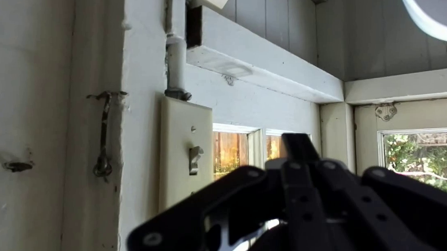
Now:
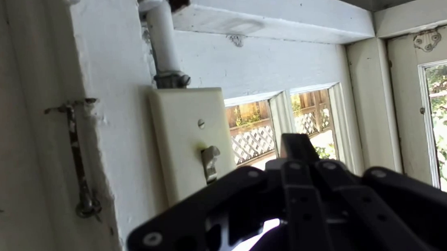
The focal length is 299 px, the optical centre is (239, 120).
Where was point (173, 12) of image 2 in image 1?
[187, 48]
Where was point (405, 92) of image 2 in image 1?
[365, 153]
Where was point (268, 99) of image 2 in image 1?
[247, 134]
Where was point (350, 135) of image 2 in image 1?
hidden
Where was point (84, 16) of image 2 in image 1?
[131, 38]
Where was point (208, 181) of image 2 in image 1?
[191, 172]
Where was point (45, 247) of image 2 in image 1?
[55, 201]
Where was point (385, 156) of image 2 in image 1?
hidden
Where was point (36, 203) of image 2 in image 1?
[57, 165]
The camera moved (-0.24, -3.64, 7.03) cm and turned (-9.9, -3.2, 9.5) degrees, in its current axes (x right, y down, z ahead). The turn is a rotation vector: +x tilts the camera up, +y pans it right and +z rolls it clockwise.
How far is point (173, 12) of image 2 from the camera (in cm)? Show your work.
Same point in image 1: (187, 48)
Lens distortion: small
Corrected for the turn = (187, 48) rotated by (9.9, 3.2, -9.5) degrees = (186, 1)
Shift in x = 186 - 173 = 13 px
Pixels from centre = 186 - 239 = -53 px
Depth = (focal length × move right - pixels from centre × move ahead) / shift = (299 × (-0.24) - (-53) × 7.03) / 13 = (-71.76 - (-372.59)) / 13 = 300.83 / 13 = 23.1 cm
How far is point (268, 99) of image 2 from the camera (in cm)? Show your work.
Same point in image 1: (247, 134)
Lens distortion: small
Corrected for the turn = (247, 134) rotated by (9.9, 3.2, -9.5) degrees = (262, 79)
Shift in y = 79 - 99 = -20 px
Pixels from centre = 79 - 120 = -41 px
Depth = (focal length × move down - pixels from centre × move ahead) / shift = (299 × (-3.64) - (-41) × 7.03) / (-20) = (-1088.36 - (-288.23)) / (-20) = -800.13 / (-20) = 40.0 cm
